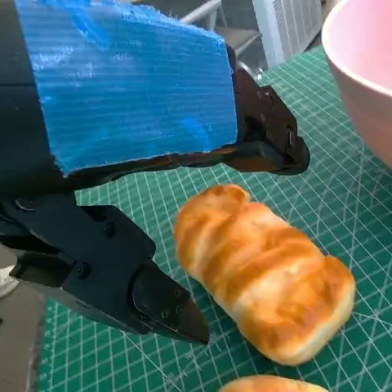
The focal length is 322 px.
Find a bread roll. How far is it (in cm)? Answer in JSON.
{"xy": [263, 271], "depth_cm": 15.2}
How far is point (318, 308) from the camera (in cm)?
14.3
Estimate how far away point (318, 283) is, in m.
0.148
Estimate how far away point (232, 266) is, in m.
0.161
